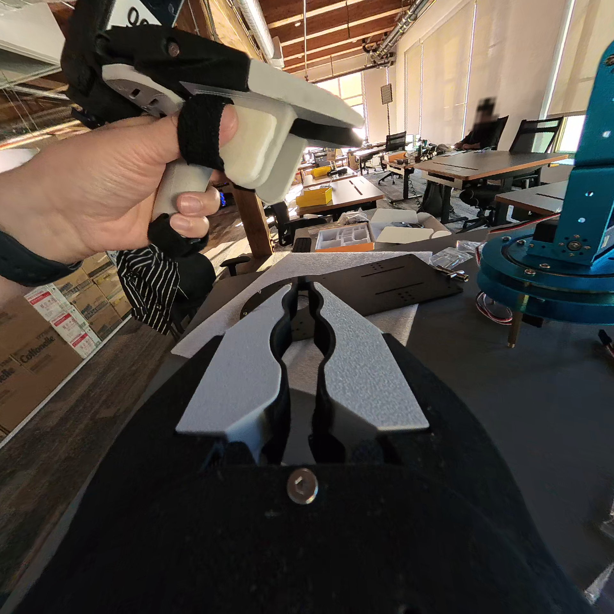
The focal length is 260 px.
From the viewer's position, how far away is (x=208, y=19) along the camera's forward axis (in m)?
2.532

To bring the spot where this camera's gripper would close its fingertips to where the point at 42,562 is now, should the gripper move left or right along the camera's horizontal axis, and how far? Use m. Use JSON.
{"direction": "left", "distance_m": 0.173}

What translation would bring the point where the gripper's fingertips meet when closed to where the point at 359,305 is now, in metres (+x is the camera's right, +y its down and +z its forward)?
(0.069, 0.011, 0.175)

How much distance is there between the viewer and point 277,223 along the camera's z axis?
278.2cm

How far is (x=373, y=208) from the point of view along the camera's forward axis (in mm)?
2354

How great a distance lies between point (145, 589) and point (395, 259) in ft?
1.410

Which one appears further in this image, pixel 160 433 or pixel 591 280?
pixel 591 280

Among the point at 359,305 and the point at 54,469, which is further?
the point at 54,469

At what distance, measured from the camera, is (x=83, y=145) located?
0.446 ft

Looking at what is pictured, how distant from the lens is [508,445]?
0.171 meters

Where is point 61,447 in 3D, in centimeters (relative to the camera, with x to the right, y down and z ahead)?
(-151.8, 86.8, 159.5)

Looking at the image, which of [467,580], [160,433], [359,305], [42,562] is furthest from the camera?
[359,305]

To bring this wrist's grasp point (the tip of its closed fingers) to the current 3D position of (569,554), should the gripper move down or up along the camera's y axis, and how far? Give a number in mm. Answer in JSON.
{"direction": "down", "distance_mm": 135}

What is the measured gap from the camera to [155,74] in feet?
0.444

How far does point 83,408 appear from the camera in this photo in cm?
184.2

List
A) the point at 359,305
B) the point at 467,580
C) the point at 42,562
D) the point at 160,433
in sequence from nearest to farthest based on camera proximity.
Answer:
the point at 467,580 → the point at 160,433 → the point at 42,562 → the point at 359,305

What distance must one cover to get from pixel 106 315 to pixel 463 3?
7.354 m

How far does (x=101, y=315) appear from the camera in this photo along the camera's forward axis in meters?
2.580

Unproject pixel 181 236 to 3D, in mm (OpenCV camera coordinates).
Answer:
(-90, -50, 184)

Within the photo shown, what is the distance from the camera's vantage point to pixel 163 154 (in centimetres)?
14.3

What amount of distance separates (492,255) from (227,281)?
16.56 inches

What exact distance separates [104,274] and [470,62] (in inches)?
261.25

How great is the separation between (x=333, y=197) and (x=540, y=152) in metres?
1.836

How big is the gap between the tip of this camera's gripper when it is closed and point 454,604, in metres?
0.131

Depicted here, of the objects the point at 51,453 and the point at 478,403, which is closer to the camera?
the point at 478,403

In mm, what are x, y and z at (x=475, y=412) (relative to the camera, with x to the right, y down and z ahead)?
(127, 79, 193)

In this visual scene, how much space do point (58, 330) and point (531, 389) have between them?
3.014 metres
